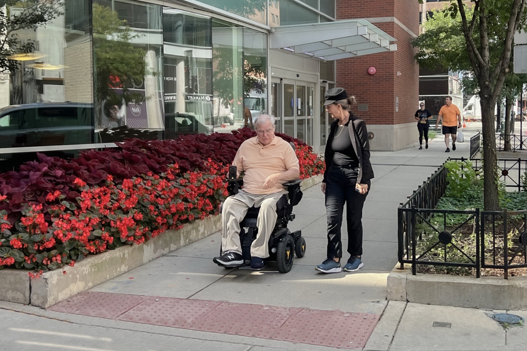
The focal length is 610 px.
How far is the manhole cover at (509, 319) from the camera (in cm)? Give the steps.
Opposite edges: (493, 316), (523, 320)
Real span: about 23.2 cm
Span in the image = sqrt((523 - 493)^2 + (320 - 316)^2) = 30 px
Depth = focal length * real span / span in the image = 610 * 23.2 / 30 = 471.7 cm
